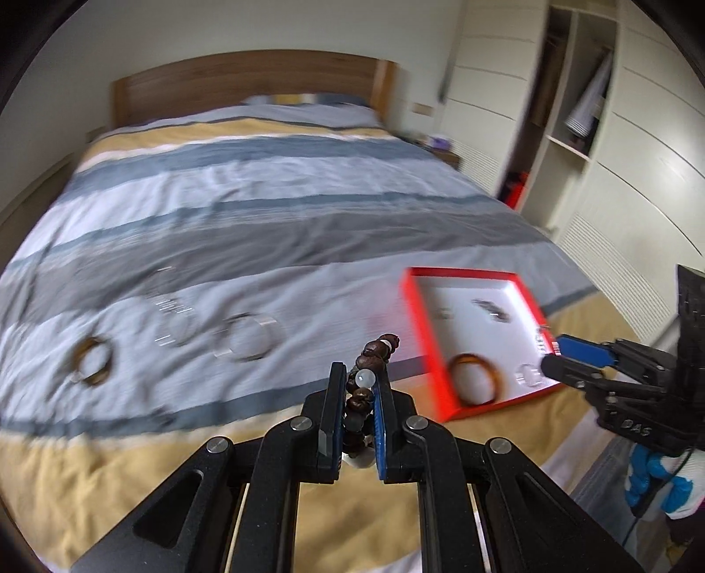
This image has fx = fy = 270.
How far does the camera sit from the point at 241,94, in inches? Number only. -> 45.6
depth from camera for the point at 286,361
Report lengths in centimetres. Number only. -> 28.1
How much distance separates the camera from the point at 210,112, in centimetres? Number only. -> 99.9
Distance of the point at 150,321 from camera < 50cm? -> Yep
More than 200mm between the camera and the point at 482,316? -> Yep
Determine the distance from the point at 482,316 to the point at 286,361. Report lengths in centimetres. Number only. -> 28.4
